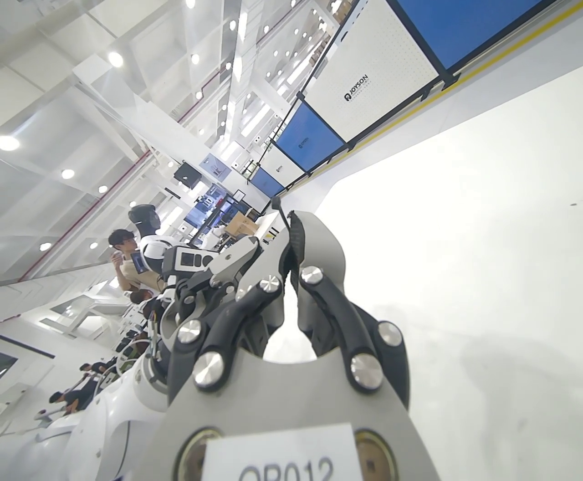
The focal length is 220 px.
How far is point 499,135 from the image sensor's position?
28.1 centimetres

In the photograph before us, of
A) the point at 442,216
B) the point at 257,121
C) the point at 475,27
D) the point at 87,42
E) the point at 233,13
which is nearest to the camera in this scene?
the point at 442,216

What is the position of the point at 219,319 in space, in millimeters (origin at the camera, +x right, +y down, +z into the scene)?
(-27, 31, 73)

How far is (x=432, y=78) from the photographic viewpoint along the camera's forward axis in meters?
1.89

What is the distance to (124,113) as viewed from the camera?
3326mm

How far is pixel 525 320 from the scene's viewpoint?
15.6 centimetres

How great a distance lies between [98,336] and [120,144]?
458.8 centimetres

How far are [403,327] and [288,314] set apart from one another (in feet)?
0.82

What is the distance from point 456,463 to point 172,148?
4596 mm

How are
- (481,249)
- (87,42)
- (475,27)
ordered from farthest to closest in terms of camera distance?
(87,42), (475,27), (481,249)

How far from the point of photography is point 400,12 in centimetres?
166.0

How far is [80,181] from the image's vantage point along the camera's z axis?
4124mm

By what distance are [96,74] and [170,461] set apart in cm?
444.1

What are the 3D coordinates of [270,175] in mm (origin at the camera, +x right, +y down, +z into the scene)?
(-524, -1233, 4538)

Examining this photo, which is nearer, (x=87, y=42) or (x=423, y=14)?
(x=423, y=14)

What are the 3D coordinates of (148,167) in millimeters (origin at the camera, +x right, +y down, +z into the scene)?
(-3591, -1559, 4949)

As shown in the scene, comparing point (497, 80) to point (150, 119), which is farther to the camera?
point (150, 119)

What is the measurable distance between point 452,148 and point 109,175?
20.854ft

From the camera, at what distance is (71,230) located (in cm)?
465.5

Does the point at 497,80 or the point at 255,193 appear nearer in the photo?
the point at 497,80

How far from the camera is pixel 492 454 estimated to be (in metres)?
0.13

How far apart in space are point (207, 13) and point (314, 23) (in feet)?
9.04

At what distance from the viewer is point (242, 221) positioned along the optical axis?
188.0cm
